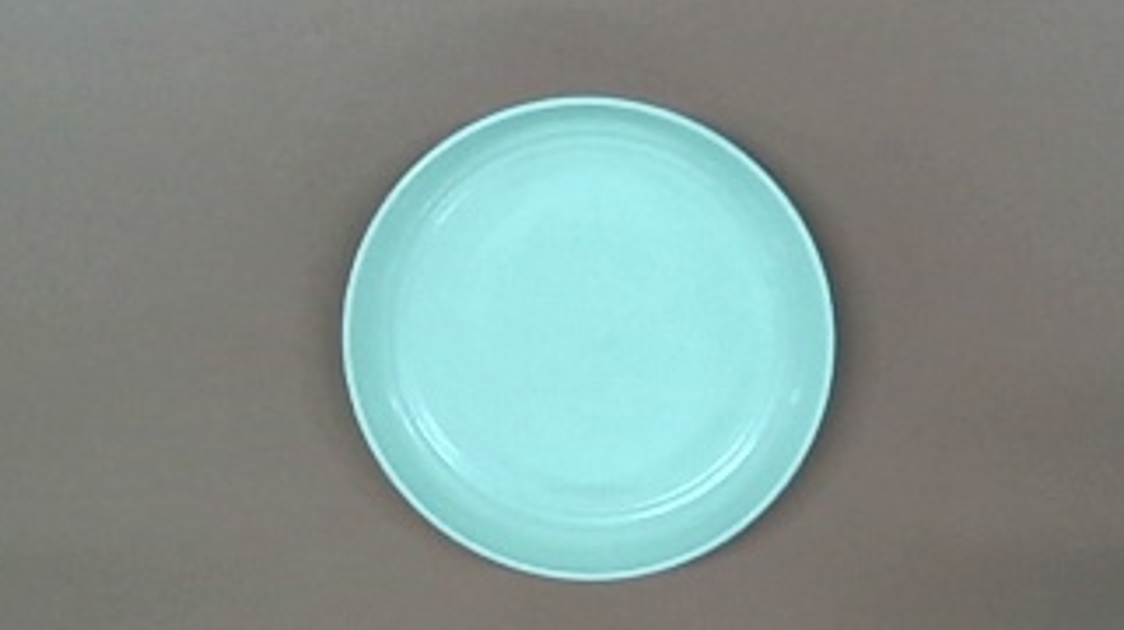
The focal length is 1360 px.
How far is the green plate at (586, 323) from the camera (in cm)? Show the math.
Actual size ~ 19.8 cm
Edges: (344, 339), (831, 339)
Size in the image = 831 - 344 = 487 px
Distance = focal length * actual size / size in the image = 1360 * 19.8 / 487 = 55.3 cm
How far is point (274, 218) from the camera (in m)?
0.57
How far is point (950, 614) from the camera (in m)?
0.59
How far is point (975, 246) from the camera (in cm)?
56.3
